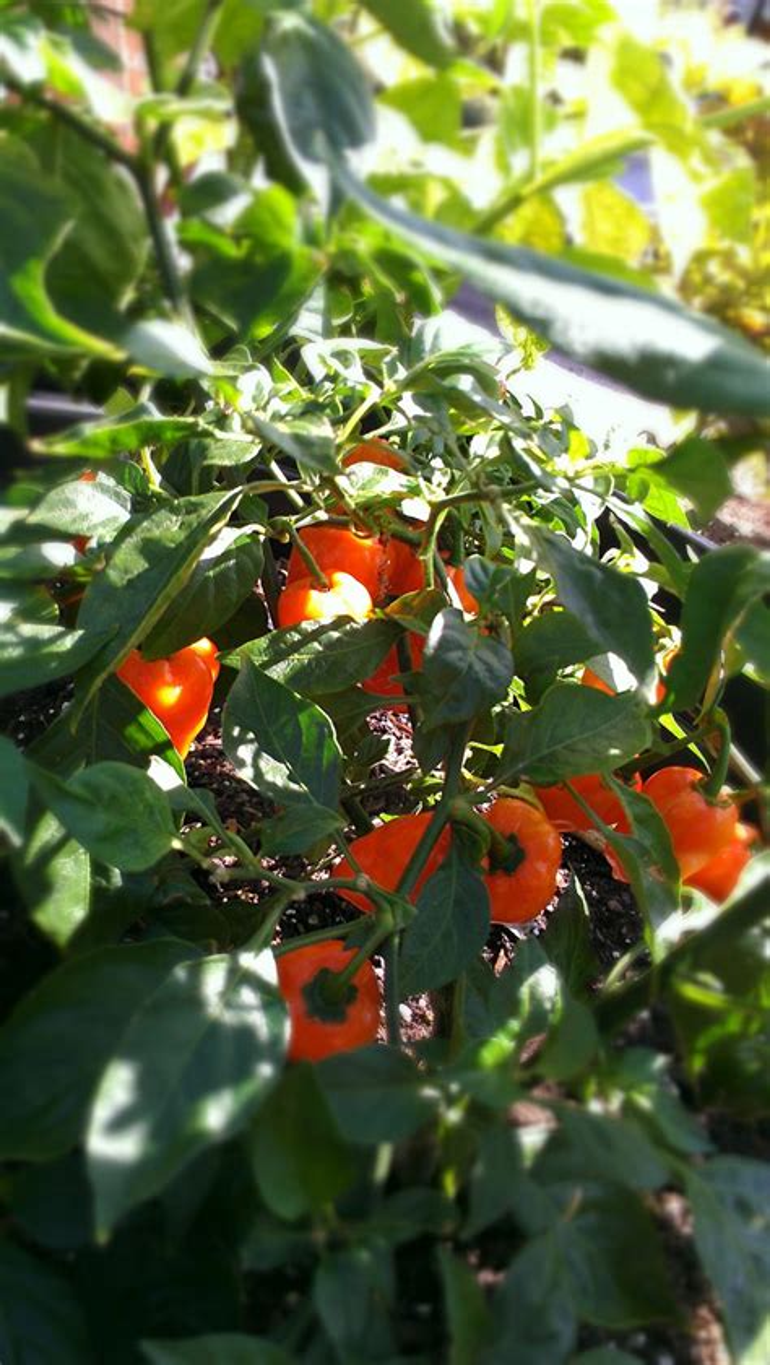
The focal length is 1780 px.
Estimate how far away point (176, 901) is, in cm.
76.8
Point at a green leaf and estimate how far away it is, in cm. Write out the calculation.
Position in the image: (184, 1078)
Endpoints: (96, 1224), (268, 951)
Span in the image = sqrt((268 - 96)^2 + (1224 - 951)^2) = 323 px
Real span ≈ 10.3 cm
Distance = focal length * real span / span in the image = 1780 * 10.3 / 323 = 56.8 cm
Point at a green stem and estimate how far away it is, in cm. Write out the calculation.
Position in the image: (437, 814)
Endpoints: (405, 896), (470, 727)
Span in the image = sqrt((470 - 405)^2 + (896 - 727)^2) = 181 px
Real span ≈ 7.6 cm
Distance = focal length * real span / span in the image = 1780 * 7.6 / 181 = 74.7 cm
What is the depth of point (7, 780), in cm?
61.6
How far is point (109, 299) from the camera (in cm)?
56.4
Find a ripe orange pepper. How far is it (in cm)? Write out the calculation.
Position in the image: (686, 821)
Endpoints: (660, 769), (736, 878)
Span in the image = sqrt((736 - 660)^2 + (878 - 769)^2) = 133 px
Real span ≈ 5.9 cm
Distance = focal length * real span / span in the image = 1780 * 5.9 / 133 = 79.0 cm
